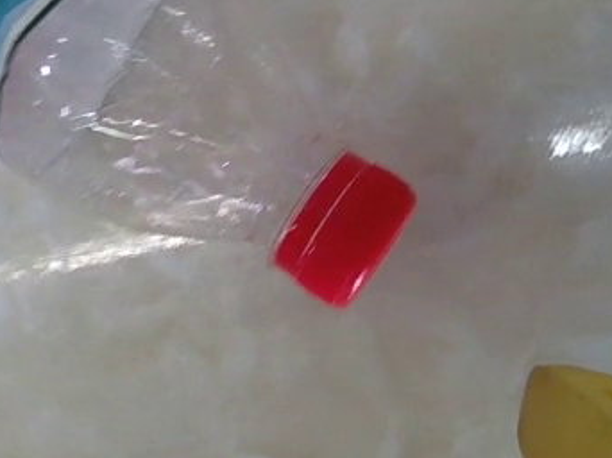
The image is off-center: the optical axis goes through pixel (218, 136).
What is the position of the lone bottle expressed in the camera frame? Axes: x right, y up, z forward. Answer in centimetres.
[-2.7, 0.9, 17.9]
